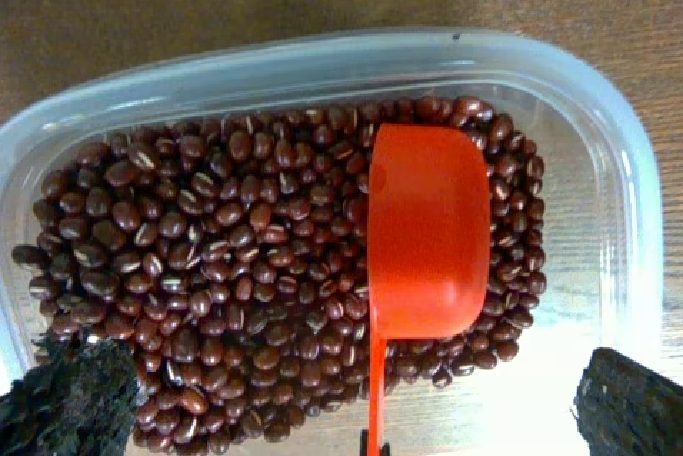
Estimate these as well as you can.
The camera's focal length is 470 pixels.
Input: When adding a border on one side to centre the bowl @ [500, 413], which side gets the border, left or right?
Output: Right
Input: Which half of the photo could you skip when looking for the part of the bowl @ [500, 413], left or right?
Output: Left
